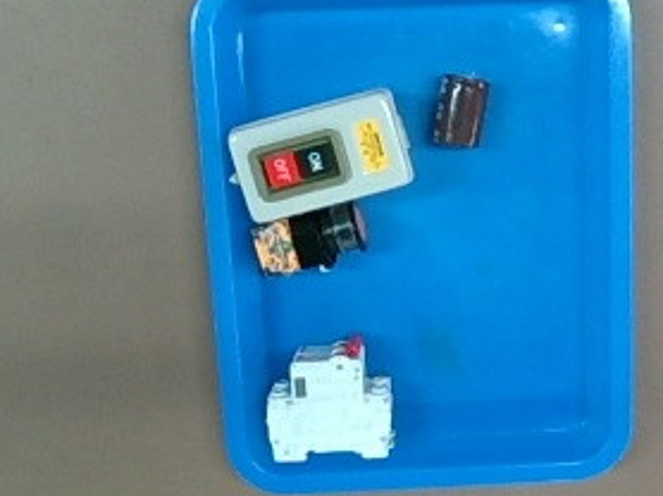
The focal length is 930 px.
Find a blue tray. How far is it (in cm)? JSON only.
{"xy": [487, 296], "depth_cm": 61.4}
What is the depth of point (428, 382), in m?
0.625
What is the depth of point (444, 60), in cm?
58.3
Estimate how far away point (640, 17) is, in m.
0.582
